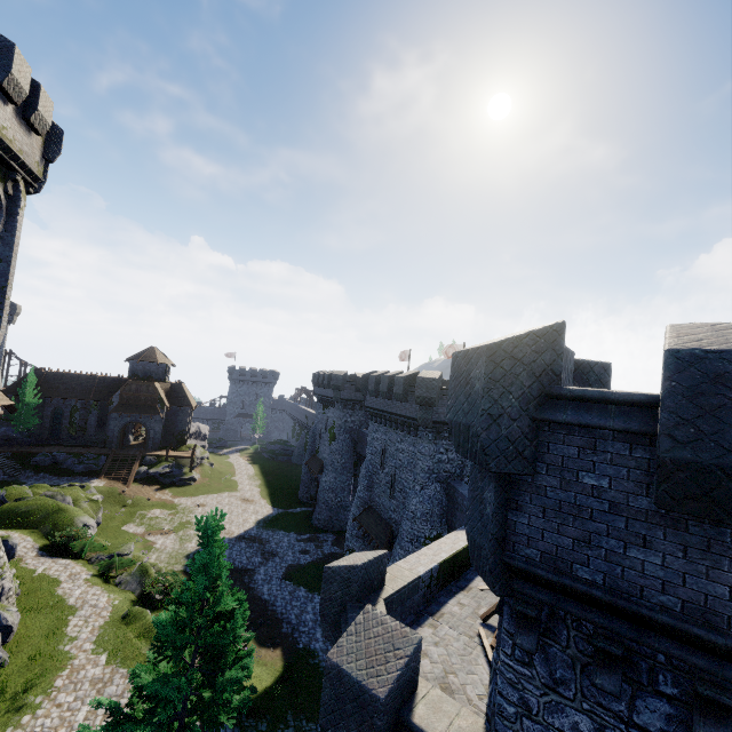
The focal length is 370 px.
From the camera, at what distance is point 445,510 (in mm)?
23625

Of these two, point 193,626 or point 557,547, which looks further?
point 193,626

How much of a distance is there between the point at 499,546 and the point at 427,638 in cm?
663

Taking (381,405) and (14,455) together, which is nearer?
(381,405)

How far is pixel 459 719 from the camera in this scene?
6379 millimetres

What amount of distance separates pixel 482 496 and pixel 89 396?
58170 mm

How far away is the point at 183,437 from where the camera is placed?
53.2 m

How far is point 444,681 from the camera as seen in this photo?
28.1 ft

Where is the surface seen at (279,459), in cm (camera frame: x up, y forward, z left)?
(-1775, 6969, 1644)

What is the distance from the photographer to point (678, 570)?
4180 mm

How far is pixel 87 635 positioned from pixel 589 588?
23719mm

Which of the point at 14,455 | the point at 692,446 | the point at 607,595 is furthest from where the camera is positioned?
the point at 14,455

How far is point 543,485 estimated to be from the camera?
5.14 meters

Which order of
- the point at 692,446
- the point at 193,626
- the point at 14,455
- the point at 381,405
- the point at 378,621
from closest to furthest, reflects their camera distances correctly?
the point at 692,446
the point at 378,621
the point at 193,626
the point at 381,405
the point at 14,455

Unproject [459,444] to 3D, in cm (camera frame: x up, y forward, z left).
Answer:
(-132, 616, -157)

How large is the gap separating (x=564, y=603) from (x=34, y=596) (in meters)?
27.7

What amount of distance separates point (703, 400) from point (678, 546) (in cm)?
175

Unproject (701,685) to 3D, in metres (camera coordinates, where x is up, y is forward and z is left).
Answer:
(-3.54, 4.06, -3.72)

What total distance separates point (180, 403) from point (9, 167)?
40.6m

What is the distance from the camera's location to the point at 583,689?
16.4 ft

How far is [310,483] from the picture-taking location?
48188 millimetres

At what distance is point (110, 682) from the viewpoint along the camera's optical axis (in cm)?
1574

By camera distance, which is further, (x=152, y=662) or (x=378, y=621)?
(x=152, y=662)
